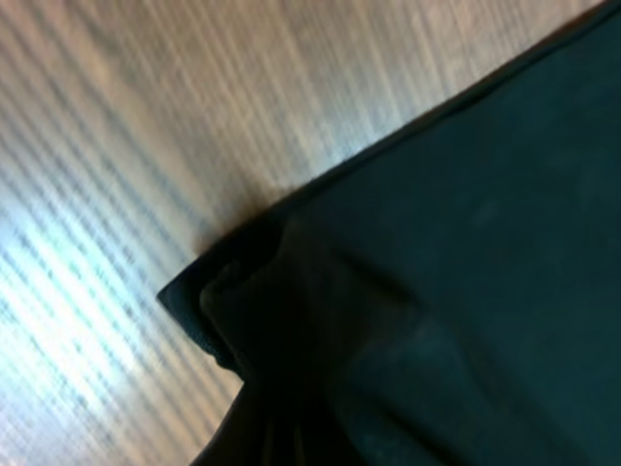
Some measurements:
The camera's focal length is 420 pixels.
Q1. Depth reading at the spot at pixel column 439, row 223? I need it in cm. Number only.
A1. 15.3

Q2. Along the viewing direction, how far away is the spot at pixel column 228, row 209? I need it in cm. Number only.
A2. 14.2

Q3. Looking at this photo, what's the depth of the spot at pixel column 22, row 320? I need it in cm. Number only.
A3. 14.2

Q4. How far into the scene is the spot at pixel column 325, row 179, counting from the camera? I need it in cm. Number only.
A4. 14.4

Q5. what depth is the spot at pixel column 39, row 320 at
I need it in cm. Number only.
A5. 14.3

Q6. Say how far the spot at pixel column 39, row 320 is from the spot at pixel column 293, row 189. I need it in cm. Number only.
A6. 10.1

